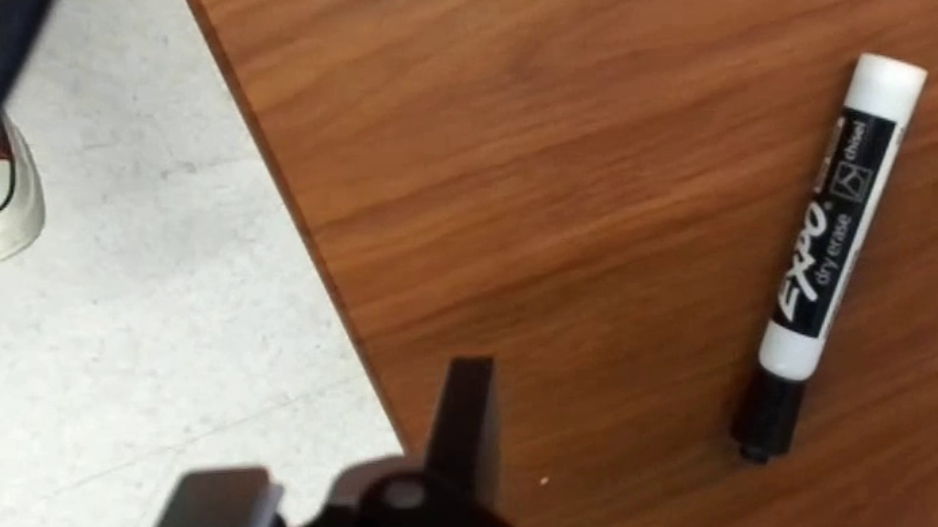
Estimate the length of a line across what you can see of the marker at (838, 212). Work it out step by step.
True span ≈ 12.3 cm
Edge pixels: (748, 458), (895, 61)
Apparent span = √((895 - 748)² + (458 - 61)²) = 423 px
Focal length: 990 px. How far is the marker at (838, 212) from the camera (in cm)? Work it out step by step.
Depth = focal length × true span / apparent span = 990 × 12.3 / 423 = 28.8 cm
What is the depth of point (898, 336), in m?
0.302
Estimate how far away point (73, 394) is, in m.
1.127
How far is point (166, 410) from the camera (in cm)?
113.5
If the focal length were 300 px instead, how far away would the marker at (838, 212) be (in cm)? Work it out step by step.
Depth = focal length × true span / apparent span = 300 × 12.3 / 423 = 8.7 cm
